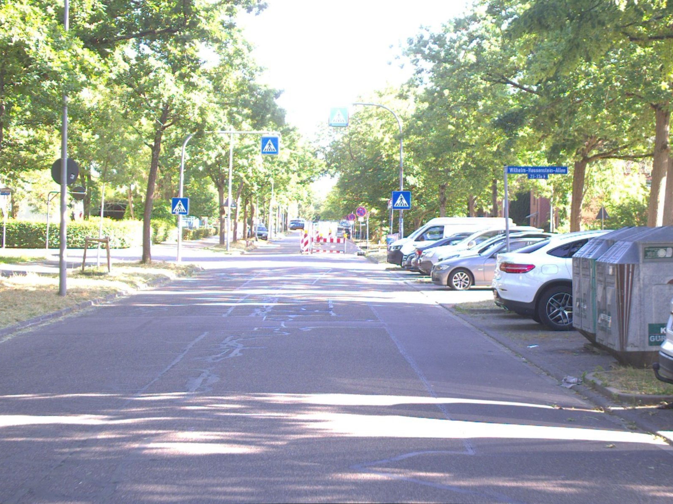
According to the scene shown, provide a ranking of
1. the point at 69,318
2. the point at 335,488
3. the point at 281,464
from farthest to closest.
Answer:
the point at 69,318
the point at 281,464
the point at 335,488

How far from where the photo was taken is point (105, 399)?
13.2 metres

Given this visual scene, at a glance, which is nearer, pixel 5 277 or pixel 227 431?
pixel 227 431

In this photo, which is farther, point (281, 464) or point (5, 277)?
point (5, 277)

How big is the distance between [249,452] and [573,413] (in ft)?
13.2

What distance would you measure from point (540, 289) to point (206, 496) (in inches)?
607

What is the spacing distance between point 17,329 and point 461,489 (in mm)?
14674

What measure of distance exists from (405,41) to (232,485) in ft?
153

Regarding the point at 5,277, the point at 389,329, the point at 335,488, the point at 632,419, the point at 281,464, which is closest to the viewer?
the point at 335,488

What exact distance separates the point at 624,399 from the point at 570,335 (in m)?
7.96

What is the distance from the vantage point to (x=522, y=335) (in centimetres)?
2187

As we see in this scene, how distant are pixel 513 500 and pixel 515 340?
1300 cm

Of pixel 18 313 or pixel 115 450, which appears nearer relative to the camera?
pixel 115 450

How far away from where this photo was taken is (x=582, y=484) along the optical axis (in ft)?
29.1

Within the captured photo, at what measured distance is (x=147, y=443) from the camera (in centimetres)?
1040

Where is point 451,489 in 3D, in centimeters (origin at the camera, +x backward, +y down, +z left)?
(-866, 142, -69)

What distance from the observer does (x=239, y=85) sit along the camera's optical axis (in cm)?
5259

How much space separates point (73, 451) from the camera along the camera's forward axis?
33.4ft

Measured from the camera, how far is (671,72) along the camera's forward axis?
37.8 metres

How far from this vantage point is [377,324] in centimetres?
2367

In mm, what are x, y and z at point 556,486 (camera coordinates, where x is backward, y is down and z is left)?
(-8828, 1430, -1348)

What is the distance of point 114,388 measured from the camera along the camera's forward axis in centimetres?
1421

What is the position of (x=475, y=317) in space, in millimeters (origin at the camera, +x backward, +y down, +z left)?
(-26865, 1212, -2600)
